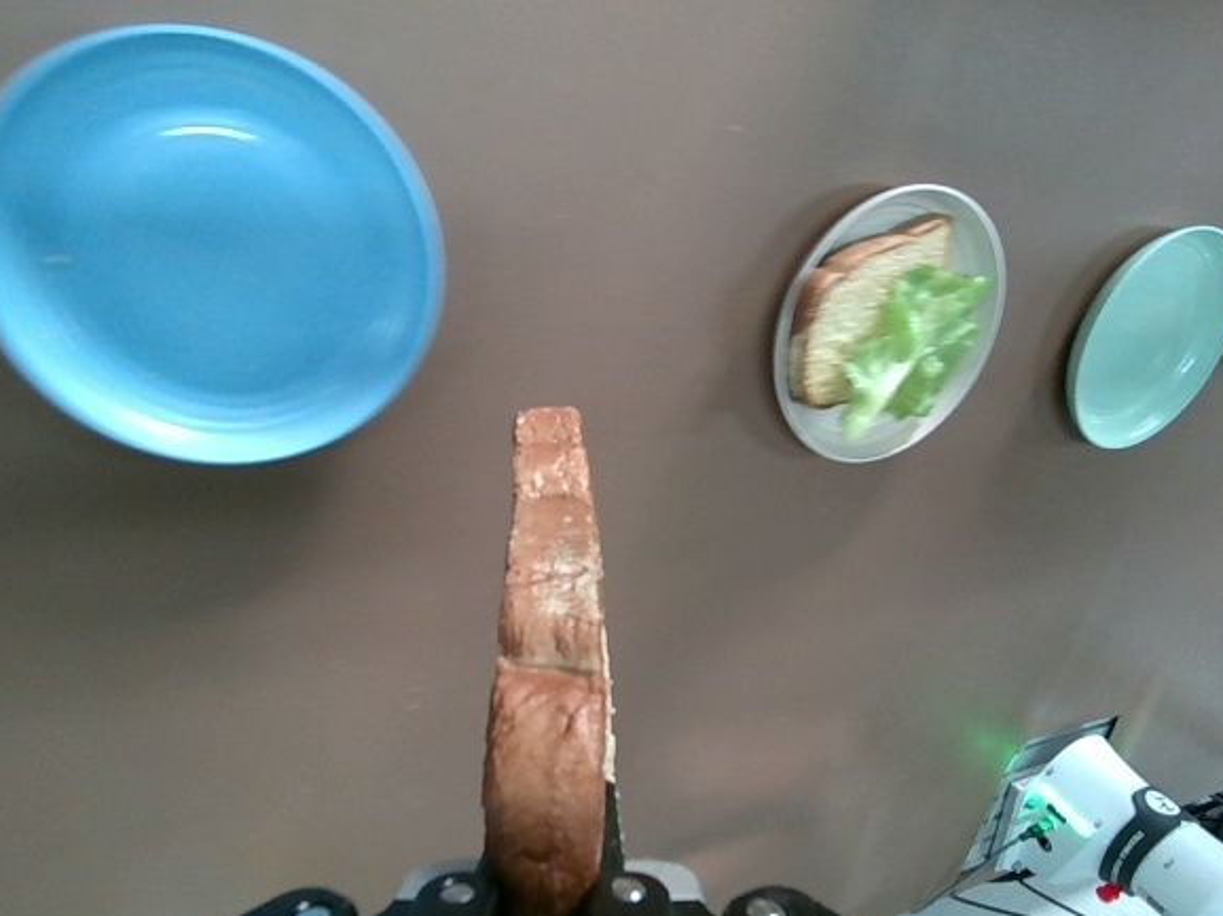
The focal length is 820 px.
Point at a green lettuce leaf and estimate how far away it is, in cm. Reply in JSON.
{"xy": [898, 371], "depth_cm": 56.9}
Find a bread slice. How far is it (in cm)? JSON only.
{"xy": [843, 297], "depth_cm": 52.3}
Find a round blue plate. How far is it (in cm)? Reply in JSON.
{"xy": [197, 233], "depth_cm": 38.8}
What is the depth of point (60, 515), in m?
0.423
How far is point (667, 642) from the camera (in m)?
0.656
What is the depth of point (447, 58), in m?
0.404
